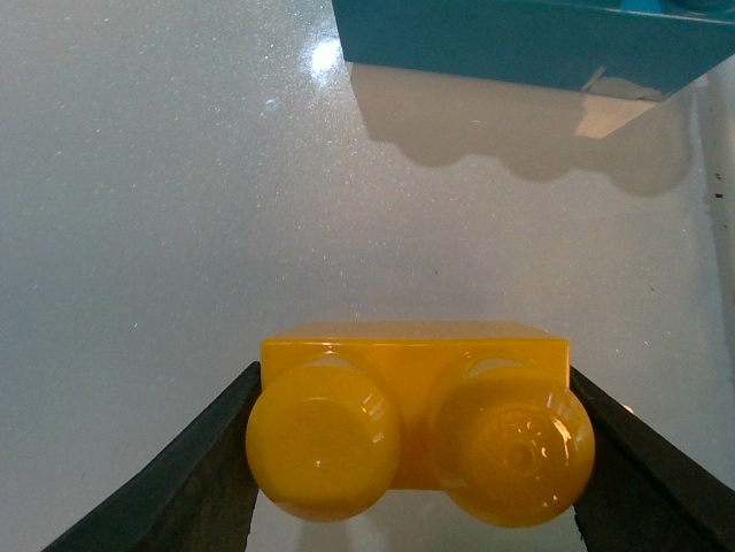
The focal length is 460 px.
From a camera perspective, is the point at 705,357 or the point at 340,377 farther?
the point at 705,357

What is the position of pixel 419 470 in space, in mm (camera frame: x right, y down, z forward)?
(10, 34, 83)

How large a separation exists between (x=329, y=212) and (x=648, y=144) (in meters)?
0.098

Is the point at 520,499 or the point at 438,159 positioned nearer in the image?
the point at 520,499

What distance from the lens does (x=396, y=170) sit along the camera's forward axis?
0.461 feet

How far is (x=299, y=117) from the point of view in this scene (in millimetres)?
142

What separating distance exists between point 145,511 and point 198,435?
1.7 centimetres

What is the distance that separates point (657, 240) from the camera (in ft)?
0.446

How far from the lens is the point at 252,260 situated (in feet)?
0.463

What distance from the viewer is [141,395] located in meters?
0.142

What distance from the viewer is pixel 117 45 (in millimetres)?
146

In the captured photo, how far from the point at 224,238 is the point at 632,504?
121mm

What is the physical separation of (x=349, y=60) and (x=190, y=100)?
0.052 m

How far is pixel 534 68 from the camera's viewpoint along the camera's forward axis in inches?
4.88

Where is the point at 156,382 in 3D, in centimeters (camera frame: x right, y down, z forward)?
(-6.5, 3.1, 14.2)

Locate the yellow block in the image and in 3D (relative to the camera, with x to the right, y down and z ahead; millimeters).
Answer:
[414,358], at (9, 14, 83)

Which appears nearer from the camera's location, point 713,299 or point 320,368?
point 320,368

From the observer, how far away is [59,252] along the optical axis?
145mm
